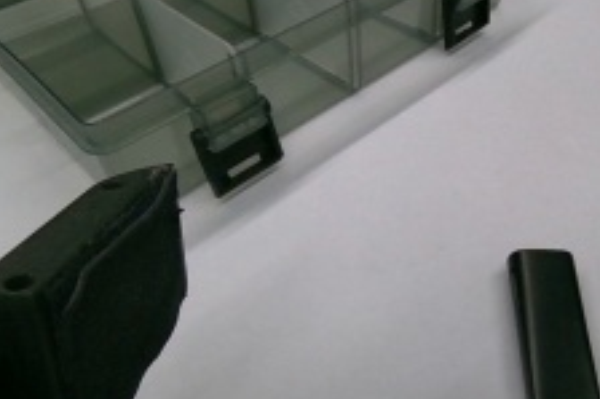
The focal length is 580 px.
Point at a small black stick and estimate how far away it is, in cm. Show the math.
Pixel: (558, 365)
Opposite edges: (526, 376), (592, 366)
Apparent size = sqrt((592 - 526)**2 + (376 - 366)**2) = 67 px
Actual size ~ 1.6 cm
Distance from the camera = focal length * actual size / apparent size = 580 * 1.6 / 67 = 13.9 cm
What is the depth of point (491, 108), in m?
0.22
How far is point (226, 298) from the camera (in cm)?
16.3
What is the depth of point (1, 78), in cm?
24.1
